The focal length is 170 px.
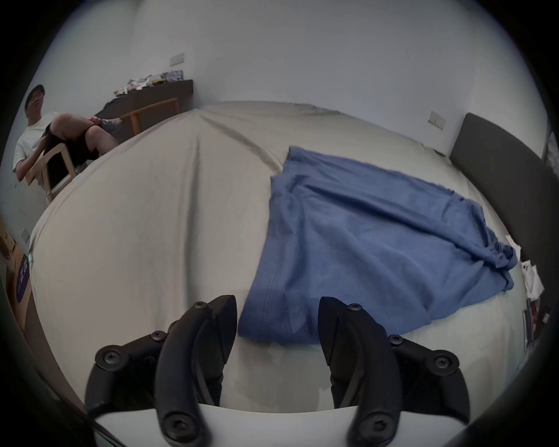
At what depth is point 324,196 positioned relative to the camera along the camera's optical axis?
8.56 inches

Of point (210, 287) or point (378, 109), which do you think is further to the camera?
point (378, 109)

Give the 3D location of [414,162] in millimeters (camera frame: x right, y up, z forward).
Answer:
(496, 229, 450)

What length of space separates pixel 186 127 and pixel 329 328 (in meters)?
0.68

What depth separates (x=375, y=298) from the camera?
0.455 feet

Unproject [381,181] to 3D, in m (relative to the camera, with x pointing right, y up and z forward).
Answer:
(0.202, 0.086, 0.283)

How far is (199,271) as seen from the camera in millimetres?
139

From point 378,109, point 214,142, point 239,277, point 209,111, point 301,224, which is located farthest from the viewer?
point 378,109

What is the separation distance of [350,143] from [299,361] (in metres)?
0.53

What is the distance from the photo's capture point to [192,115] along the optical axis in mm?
631

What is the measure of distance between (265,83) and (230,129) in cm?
89.4

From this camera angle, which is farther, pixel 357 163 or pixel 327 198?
pixel 357 163

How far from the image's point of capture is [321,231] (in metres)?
0.19

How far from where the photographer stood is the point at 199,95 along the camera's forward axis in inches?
40.89

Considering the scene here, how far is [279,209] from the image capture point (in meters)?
0.19

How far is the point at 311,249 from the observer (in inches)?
6.76

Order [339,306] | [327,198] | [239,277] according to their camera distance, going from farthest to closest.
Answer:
[327,198]
[239,277]
[339,306]

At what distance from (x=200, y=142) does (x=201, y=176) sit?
0.18m

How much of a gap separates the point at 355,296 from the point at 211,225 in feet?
0.56

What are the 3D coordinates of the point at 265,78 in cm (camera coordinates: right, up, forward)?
(-10.2, 105.8, 89.2)

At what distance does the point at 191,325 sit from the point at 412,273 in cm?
21.4

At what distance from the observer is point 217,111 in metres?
0.68

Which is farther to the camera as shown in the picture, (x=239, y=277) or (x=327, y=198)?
(x=327, y=198)
